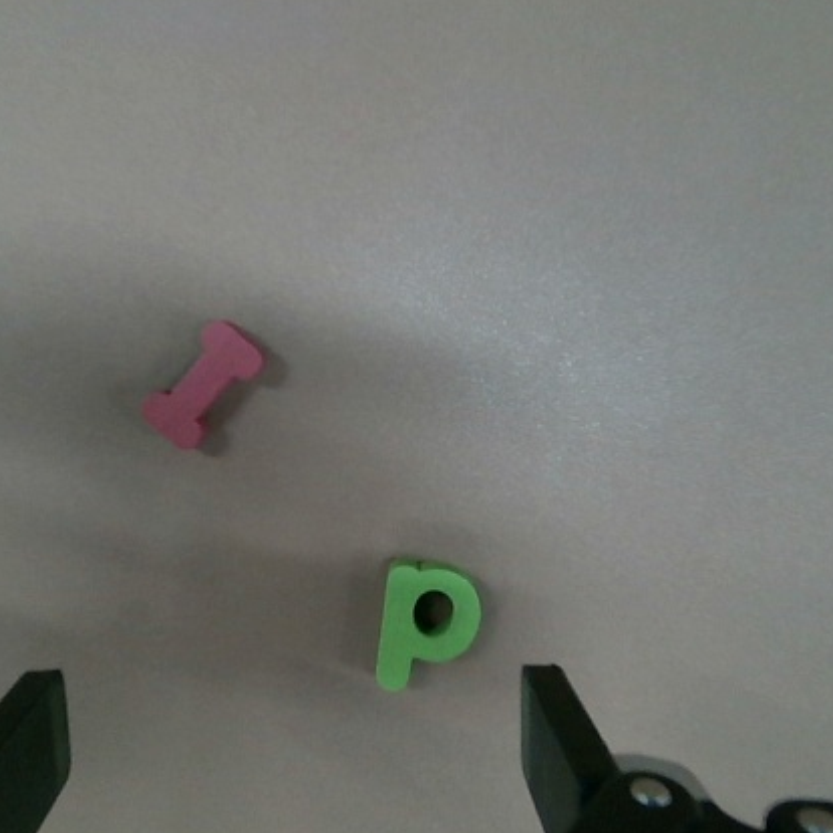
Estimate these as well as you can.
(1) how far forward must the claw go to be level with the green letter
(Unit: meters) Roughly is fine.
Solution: 0.03 m
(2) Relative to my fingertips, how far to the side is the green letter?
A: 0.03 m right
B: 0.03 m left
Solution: A
